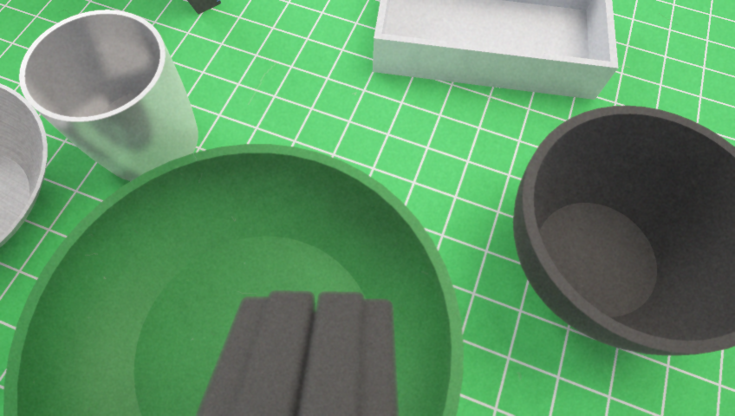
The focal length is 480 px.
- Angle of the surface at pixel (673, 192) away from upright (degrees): 25
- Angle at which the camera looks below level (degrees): 66
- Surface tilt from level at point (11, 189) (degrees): 0
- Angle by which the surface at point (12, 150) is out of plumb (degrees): 42
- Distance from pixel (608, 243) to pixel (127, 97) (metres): 0.225
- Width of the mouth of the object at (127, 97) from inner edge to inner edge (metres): 0.048
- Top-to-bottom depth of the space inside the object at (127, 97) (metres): 0.044
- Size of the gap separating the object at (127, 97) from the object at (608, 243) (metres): 0.136
